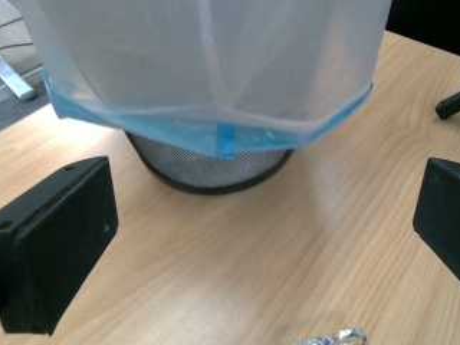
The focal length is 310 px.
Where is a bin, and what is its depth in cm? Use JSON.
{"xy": [216, 65], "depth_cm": 16.1}
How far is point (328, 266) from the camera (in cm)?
27.0
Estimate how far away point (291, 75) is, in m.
0.169
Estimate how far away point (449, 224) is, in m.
0.083
